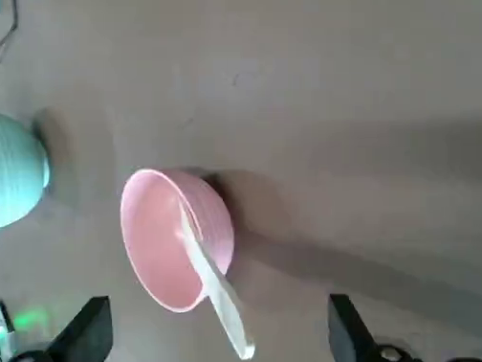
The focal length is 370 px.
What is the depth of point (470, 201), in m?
0.190
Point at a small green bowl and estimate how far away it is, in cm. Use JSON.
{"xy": [3, 161], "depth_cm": 52.8}
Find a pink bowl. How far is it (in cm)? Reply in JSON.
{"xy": [153, 193], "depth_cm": 33.8}
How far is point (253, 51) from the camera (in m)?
0.273
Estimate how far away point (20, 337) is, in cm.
101.4
